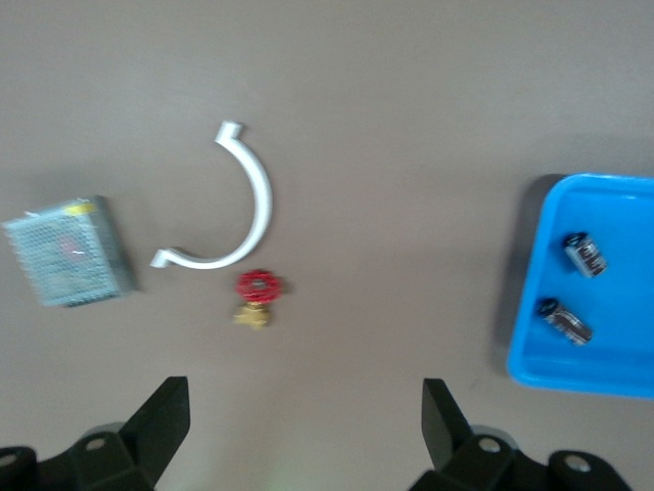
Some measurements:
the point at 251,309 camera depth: 492 millimeters
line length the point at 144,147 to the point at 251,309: 231 millimeters
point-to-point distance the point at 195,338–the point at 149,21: 382 millimeters
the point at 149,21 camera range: 427 millimeters
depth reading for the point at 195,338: 534 millimeters
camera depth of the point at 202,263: 478 millimeters
